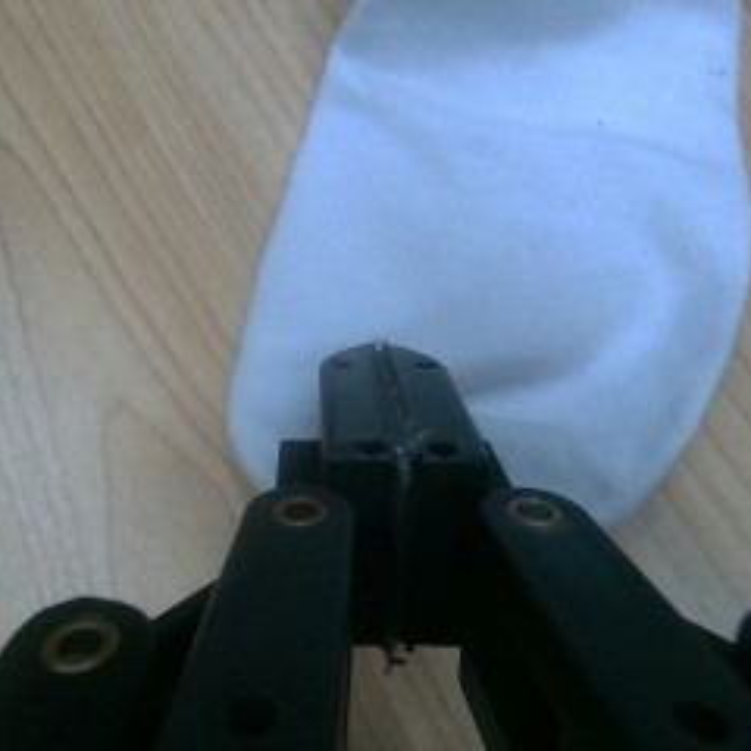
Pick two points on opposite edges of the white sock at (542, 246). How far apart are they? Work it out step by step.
Physical span ≈ 8.8 cm
Edges: (278, 218), (748, 269)
Apparent span = √((748 - 278)² + (269 - 218)²) = 473 px
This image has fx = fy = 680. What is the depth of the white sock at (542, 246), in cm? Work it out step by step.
Depth = focal length · physical span / apparent span = 680 · 8.8 / 473 = 12.7 cm
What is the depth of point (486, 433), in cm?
9.6
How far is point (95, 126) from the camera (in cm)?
13.3
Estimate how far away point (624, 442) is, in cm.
11.0
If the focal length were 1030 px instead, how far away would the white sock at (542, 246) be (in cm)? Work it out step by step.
Depth = focal length · physical span / apparent span = 1030 · 8.8 / 473 = 19.2 cm
